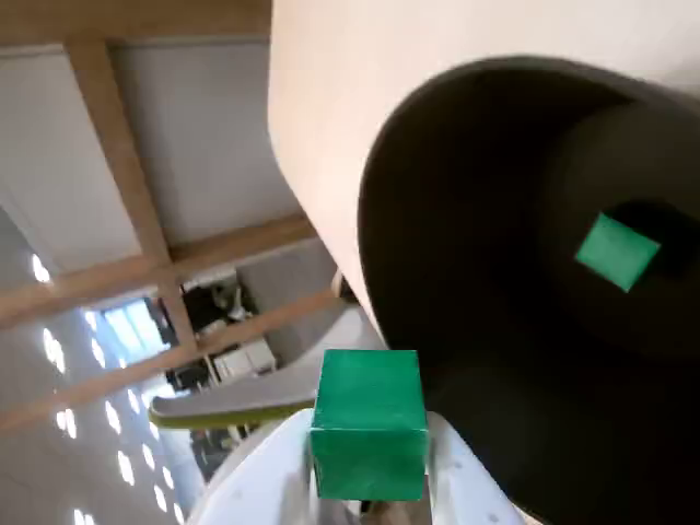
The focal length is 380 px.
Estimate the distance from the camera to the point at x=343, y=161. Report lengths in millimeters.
331
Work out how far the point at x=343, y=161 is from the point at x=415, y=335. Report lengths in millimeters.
207
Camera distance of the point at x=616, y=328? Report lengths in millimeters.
160
